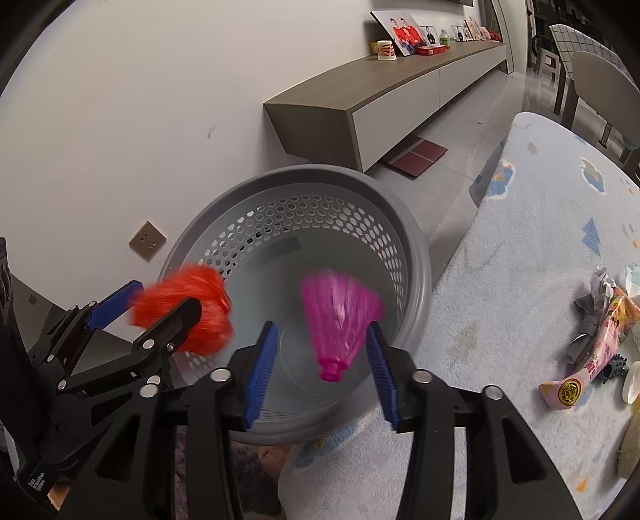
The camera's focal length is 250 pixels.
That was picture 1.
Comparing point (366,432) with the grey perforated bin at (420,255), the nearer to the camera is point (366,432).
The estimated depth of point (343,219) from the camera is twenty-eight centimetres.
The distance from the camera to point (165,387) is seven centimetres.
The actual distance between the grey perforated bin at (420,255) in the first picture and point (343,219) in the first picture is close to fourteen centimetres.
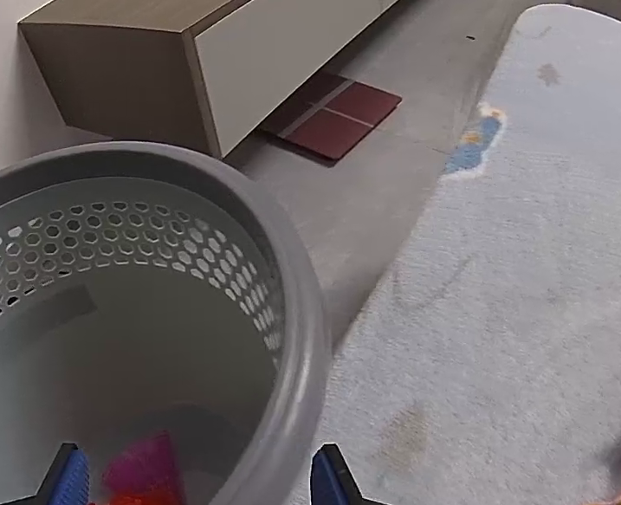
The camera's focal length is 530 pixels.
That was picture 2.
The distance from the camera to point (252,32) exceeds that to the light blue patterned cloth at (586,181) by thirty-seven centimetres.
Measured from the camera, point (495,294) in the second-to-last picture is fifteen centimetres away.
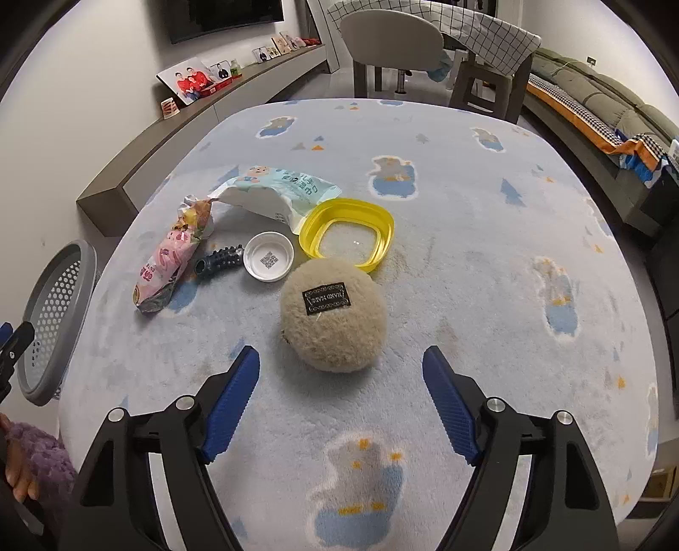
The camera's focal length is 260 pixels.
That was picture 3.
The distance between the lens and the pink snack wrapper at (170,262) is nineteen centimetres.
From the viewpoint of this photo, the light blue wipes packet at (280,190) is twenty-one centimetres away.
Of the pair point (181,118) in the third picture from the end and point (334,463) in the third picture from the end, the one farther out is point (181,118) in the third picture from the end.
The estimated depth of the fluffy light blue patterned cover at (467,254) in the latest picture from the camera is twenty-one centimetres.
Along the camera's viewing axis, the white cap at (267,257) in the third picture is twenty-one centimetres out.
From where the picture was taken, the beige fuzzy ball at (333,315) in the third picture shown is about fourteen centimetres away.
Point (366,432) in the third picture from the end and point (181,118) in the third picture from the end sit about seventy-one centimetres from each other.
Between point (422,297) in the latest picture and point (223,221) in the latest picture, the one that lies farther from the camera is point (223,221) in the latest picture.
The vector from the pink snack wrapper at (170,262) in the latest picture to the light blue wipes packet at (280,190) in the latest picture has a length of eleven centimetres.
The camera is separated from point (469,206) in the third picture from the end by seventy centimetres.
